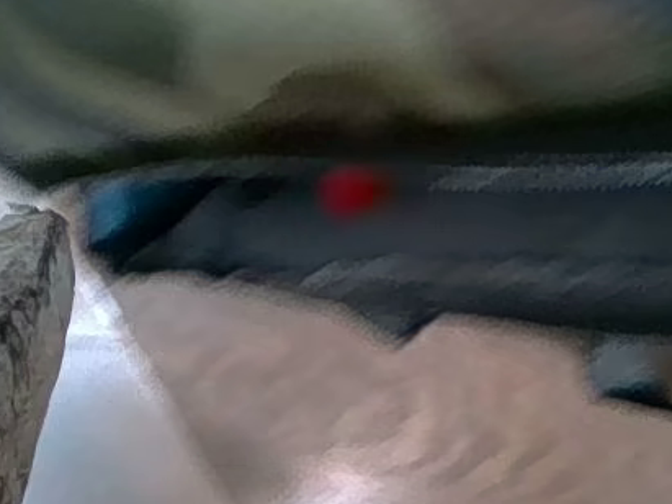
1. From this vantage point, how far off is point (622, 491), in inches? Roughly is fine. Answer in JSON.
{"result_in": 19}
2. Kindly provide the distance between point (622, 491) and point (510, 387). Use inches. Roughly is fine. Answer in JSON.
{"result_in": 3}
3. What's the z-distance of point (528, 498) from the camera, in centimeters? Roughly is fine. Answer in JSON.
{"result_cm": 54}
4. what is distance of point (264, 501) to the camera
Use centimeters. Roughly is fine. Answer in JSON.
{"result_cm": 81}
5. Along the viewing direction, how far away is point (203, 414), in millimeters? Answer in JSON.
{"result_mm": 801}
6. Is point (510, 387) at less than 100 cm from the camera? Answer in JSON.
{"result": true}
